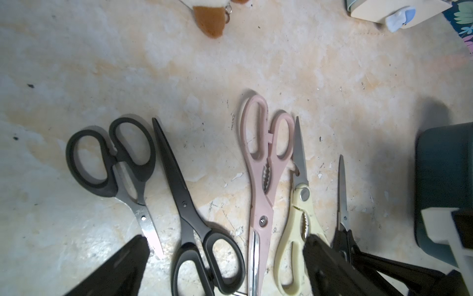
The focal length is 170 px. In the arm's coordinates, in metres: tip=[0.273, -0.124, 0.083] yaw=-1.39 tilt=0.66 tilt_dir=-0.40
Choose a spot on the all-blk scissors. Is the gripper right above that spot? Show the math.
All-blk scissors: at (184, 204)
Spot straight below the gripper: (201, 209)
Offset right in the picture ≈ -0.017 m
Offset up in the picture ≈ 0.007 m
Picture right, in the arm's axes = (cos(yaw), sin(yaw)) = (cos(-1.39), sin(-1.39)) = (0.180, -0.984)
Picture up, in the arm's axes = (-sin(yaw), cos(yaw)) = (0.984, 0.180)
Move = offset right × picture right + offset up × picture up = -0.017 × (0.180, -0.984) + 0.007 × (0.984, 0.180) = (0.004, 0.018) m
Goal = tip + move = (0.273, -0.124) + (0.004, 0.018) = (0.277, -0.106) m
Distance to move = √(0.004² + 0.018²) = 0.018 m
Lined up (within 0.02 m)? 0.018 < 0.02, so yes
